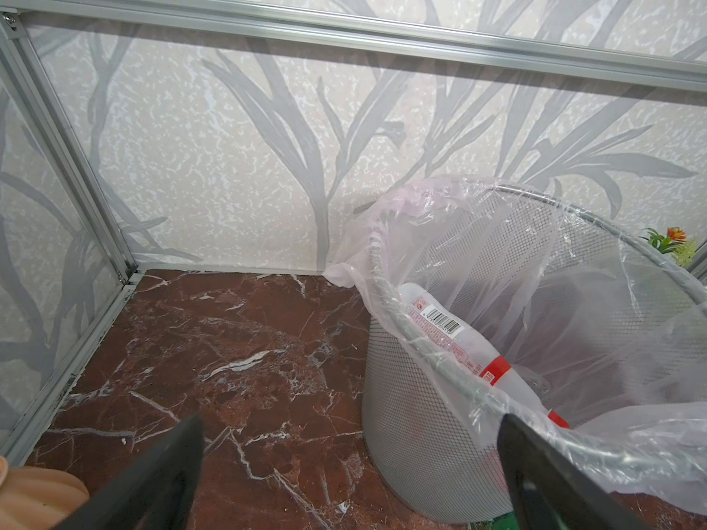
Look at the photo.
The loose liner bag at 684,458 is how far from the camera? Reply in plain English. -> It's about 142 mm away.
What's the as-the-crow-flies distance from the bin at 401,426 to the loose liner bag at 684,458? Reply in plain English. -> That's roughly 184 mm.
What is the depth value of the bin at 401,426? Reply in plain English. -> 278 mm from the camera.
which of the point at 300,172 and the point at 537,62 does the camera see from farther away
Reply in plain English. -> The point at 300,172 is further away.
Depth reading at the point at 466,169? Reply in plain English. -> 516 mm, roughly.
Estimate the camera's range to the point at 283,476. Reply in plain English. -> The camera is 359 mm from the point at 283,476.
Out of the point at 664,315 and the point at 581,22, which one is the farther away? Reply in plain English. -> I'd go with the point at 581,22.
